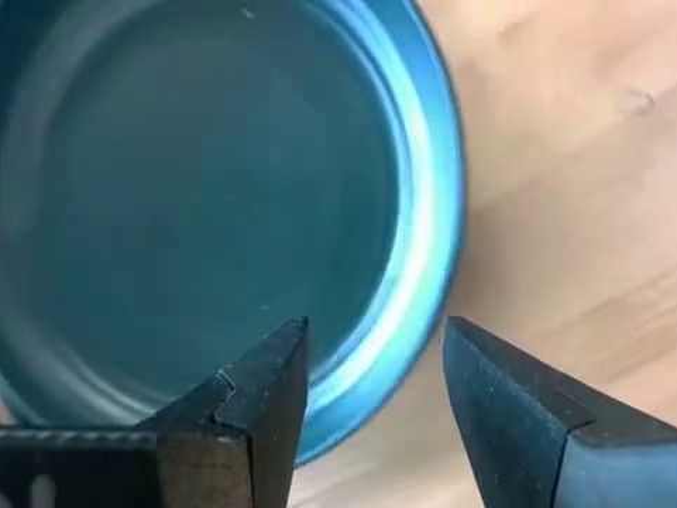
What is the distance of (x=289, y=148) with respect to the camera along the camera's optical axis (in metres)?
0.167

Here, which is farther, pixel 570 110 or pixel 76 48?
pixel 76 48

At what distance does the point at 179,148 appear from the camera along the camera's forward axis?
0.178 meters

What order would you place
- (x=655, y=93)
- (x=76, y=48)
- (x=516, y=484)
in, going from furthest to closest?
(x=76, y=48), (x=655, y=93), (x=516, y=484)

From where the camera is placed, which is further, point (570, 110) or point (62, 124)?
point (62, 124)

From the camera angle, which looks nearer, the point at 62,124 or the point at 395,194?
the point at 395,194

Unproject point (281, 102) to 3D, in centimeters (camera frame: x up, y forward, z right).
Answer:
(5.5, 16.7, -2.1)

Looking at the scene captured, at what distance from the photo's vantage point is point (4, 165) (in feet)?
0.633

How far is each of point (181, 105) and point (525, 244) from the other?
13.7cm

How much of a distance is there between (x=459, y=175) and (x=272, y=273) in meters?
0.076

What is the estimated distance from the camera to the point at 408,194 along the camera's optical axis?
0.152 metres

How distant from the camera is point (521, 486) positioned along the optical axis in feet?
0.230

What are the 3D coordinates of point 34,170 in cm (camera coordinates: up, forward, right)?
(3.5, 19.2, -12.8)

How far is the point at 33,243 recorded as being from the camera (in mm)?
193

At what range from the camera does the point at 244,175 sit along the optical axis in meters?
0.172

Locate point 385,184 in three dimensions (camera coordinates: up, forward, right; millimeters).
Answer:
(24, 156, 16)

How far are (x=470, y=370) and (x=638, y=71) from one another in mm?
116

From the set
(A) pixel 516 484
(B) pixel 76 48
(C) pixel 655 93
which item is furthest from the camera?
(B) pixel 76 48

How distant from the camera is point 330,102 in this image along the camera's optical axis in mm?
161

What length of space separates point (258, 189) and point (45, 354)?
115 millimetres

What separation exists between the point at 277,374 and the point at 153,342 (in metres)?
0.128

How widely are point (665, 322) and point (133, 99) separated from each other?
0.673 feet

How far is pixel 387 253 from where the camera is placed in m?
0.157
